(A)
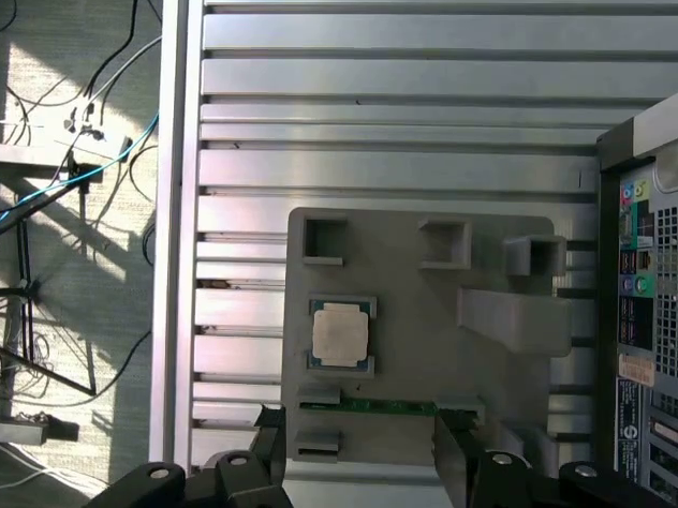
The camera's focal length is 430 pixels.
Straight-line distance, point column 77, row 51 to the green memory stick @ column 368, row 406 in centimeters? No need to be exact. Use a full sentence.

The Euclidean distance from point column 77, row 51 to the green memory stick @ column 368, row 406 measures 141 centimeters.

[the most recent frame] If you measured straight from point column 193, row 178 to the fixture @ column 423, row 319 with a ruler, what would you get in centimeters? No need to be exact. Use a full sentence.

The Euclidean distance from point column 193, row 178 to the fixture @ column 423, row 319 measures 23 centimeters.

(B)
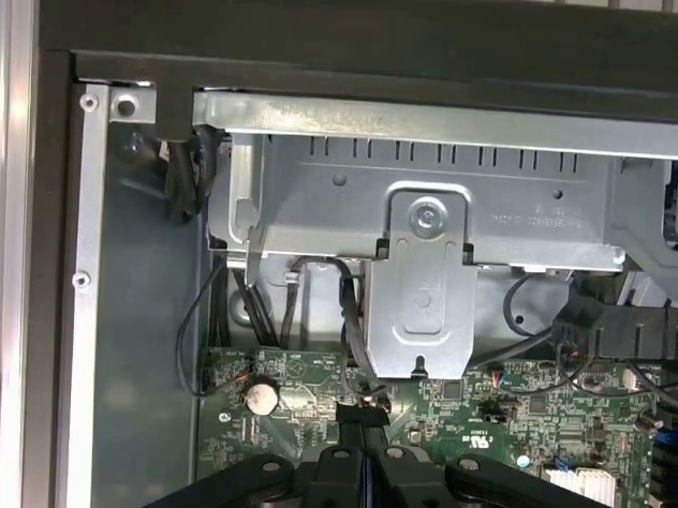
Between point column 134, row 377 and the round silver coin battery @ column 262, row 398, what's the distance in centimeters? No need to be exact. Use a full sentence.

A straight line from point column 134, row 377 to the round silver coin battery @ column 262, row 398 would be 11 centimeters long.

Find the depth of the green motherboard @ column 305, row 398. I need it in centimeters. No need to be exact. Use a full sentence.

The camera depth at the green motherboard @ column 305, row 398 is 27 centimeters.

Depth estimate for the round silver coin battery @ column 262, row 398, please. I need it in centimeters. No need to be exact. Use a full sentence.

In this image, the depth of the round silver coin battery @ column 262, row 398 is roughly 27 centimeters.

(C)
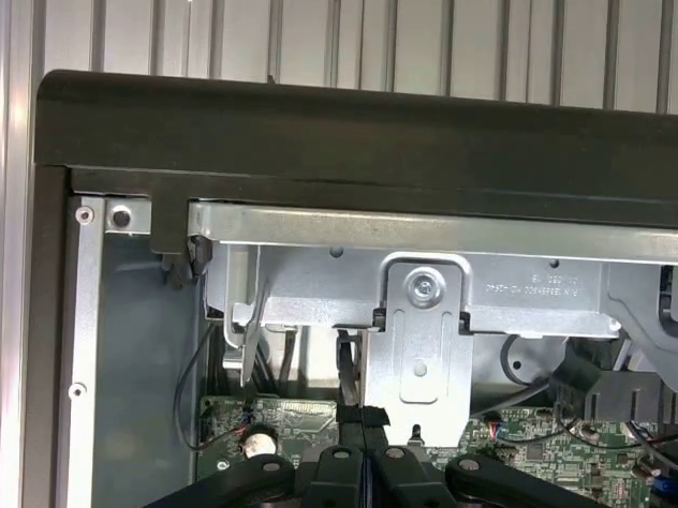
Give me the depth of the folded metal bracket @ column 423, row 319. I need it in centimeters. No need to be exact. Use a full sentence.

By my estimate, the folded metal bracket @ column 423, row 319 is 19 centimeters from the camera.

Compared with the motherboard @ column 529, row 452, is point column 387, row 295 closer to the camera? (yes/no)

yes

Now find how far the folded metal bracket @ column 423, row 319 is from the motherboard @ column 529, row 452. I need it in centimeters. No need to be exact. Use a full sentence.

From the motherboard @ column 529, row 452 to the folded metal bracket @ column 423, row 319 it is 16 centimeters.

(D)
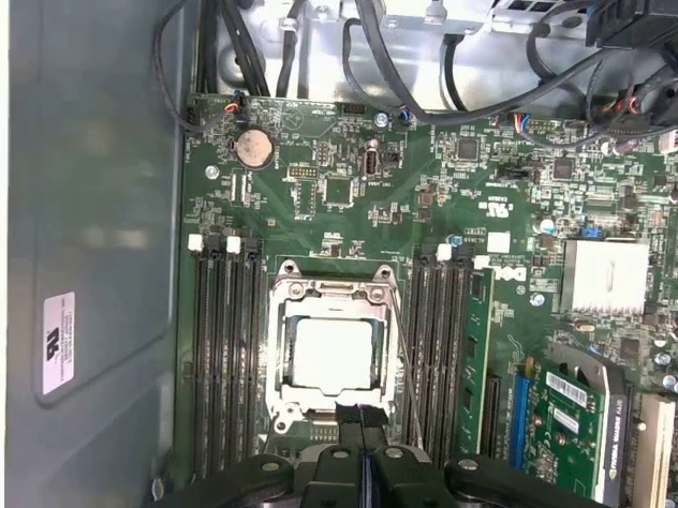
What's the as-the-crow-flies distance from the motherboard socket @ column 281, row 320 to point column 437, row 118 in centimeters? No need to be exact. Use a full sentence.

The estimated distance from point column 437, row 118 to the motherboard socket @ column 281, row 320 is 14 centimeters.

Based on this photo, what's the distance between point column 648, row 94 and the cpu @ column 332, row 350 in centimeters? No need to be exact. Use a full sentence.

Taking depth into account, point column 648, row 94 and the cpu @ column 332, row 350 are 24 centimeters apart.

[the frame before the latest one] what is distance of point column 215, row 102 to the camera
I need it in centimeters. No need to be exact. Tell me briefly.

Point column 215, row 102 is at a depth of 12 centimeters.

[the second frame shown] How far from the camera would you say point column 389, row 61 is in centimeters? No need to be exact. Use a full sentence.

The camera sees point column 389, row 61 at a depth of 12 centimeters.

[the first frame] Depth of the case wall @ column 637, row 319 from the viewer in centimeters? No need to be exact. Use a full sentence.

The case wall @ column 637, row 319 is at a depth of 31 centimeters.

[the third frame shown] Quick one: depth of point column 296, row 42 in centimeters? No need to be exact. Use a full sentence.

Point column 296, row 42 has a depth from the camera of 29 centimeters.

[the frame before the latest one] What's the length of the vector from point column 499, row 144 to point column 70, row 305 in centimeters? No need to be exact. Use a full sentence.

The Euclidean distance from point column 499, row 144 to point column 70, row 305 measures 13 centimeters.

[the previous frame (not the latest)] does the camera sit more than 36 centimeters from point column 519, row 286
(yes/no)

no

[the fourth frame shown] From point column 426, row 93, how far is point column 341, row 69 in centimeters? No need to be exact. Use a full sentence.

distance from point column 426, row 93 to point column 341, row 69 is roughly 5 centimeters

